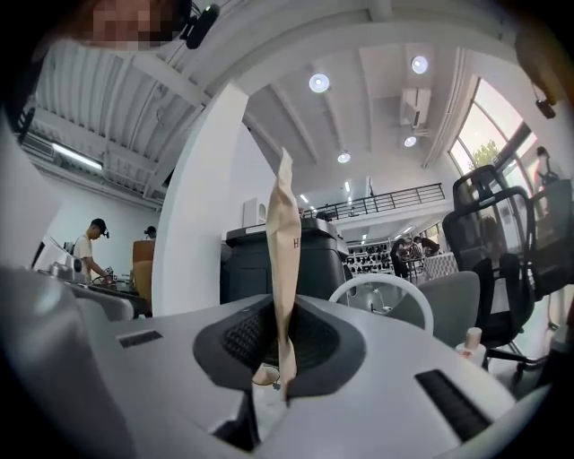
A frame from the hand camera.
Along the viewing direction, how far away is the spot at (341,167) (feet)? 18.3 feet
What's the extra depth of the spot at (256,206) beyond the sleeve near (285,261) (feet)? 6.3 feet
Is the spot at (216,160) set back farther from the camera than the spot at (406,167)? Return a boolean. false
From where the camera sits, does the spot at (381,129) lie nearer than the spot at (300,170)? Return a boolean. true
